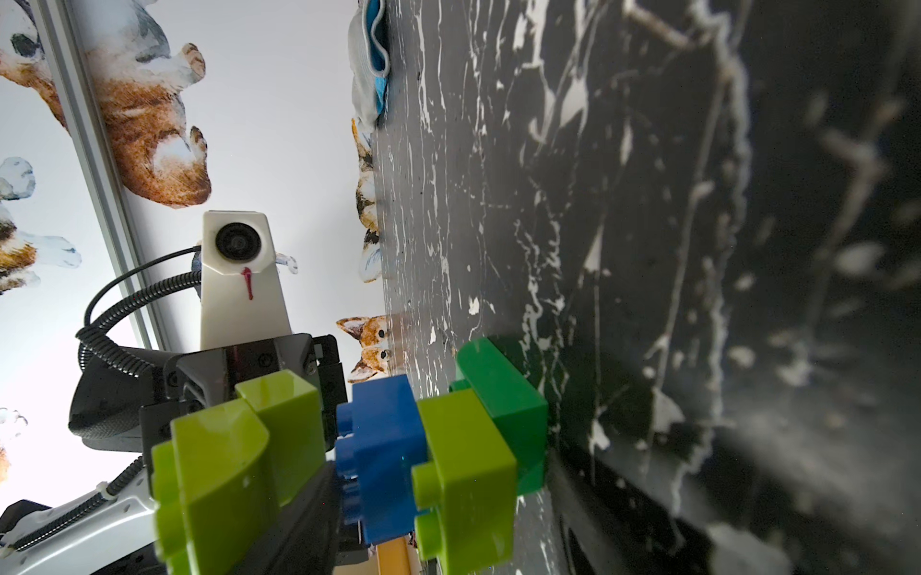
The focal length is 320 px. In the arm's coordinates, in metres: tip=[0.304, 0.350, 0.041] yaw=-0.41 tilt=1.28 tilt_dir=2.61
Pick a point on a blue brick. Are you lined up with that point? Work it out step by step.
Blue brick: at (382, 448)
Going straight down, the gripper lands at: (533, 453)
Gap right in the picture ≈ 0.003 m
Gap up in the picture ≈ 0.016 m
Picture right, in the arm's axes = (cos(yaw), sin(yaw)) = (cos(-0.41), sin(-0.41)) = (0.917, -0.399)
Picture up, in the arm's axes = (-sin(yaw), cos(yaw)) = (0.399, 0.917)
Move = gap right × picture right + gap up × picture up = 0.003 × (0.917, -0.399) + 0.016 × (0.399, 0.917) = (0.009, 0.013) m
Goal = tip + move = (0.304, 0.350) + (0.009, 0.013) = (0.313, 0.363) m
Distance to move = √(0.009² + 0.013²) = 0.016 m
Lined up (within 0.02 m)? 0.016 < 0.02, so yes
